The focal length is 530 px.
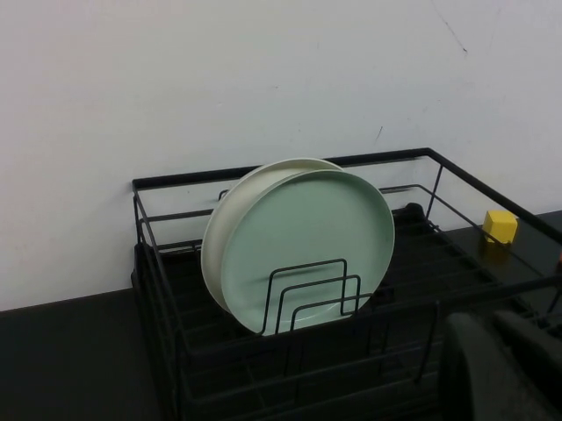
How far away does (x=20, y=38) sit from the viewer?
0.526 m

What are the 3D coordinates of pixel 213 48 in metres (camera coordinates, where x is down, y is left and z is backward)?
(-0.188, 0.071, -0.590)

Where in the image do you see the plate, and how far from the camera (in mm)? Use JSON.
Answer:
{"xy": [308, 233], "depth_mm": 565}

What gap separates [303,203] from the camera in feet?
1.788

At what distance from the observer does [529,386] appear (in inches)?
3.19

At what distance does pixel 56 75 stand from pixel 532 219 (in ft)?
1.780

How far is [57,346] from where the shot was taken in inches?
23.53

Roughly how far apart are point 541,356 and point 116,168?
59.3 centimetres

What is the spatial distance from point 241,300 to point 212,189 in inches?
7.77

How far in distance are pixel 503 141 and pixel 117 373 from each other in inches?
24.66

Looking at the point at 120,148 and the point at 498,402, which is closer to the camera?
the point at 498,402

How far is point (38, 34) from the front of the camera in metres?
0.530

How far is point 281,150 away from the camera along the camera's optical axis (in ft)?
2.248

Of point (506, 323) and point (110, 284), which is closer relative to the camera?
point (506, 323)

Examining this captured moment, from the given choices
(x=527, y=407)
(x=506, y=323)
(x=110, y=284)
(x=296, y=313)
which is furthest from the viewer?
(x=110, y=284)

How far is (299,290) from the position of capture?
574 mm

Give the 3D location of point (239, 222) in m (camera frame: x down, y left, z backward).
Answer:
(0.005, 0.038, -0.513)

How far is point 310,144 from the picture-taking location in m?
0.695
